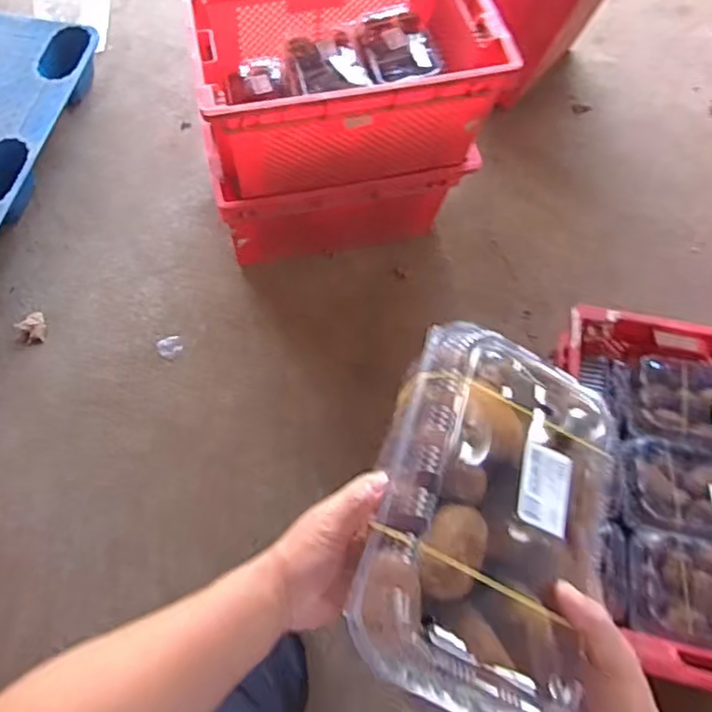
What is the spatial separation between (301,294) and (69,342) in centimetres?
61.5

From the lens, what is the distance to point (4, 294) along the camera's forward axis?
152.4cm

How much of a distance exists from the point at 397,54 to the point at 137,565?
49.85 inches

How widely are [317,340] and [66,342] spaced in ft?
2.129

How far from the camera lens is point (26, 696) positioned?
0.391 metres

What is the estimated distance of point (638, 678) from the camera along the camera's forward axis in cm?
49.4

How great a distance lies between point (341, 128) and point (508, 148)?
2.723ft

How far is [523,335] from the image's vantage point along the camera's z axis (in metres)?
1.652

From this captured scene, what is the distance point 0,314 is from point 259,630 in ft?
4.506

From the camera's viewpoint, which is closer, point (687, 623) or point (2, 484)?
point (687, 623)

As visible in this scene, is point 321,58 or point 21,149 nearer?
point 321,58

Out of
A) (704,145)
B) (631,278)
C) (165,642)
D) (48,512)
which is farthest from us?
(704,145)

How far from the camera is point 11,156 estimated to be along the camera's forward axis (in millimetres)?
1517

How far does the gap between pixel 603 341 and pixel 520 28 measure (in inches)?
33.35

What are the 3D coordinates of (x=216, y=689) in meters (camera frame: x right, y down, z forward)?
(-0.105, 0.236, 0.473)

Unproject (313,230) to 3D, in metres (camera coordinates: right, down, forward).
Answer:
(-0.113, -0.317, 1.545)

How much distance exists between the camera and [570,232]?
1832 millimetres

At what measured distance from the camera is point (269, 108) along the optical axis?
1.118 meters

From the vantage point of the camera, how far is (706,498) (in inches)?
51.66

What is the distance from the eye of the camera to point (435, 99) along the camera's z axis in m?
1.181

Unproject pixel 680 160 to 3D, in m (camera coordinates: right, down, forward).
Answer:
(0.926, -0.586, 1.960)

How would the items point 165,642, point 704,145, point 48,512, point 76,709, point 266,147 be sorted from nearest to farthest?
point 76,709, point 165,642, point 266,147, point 48,512, point 704,145

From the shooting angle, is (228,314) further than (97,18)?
No
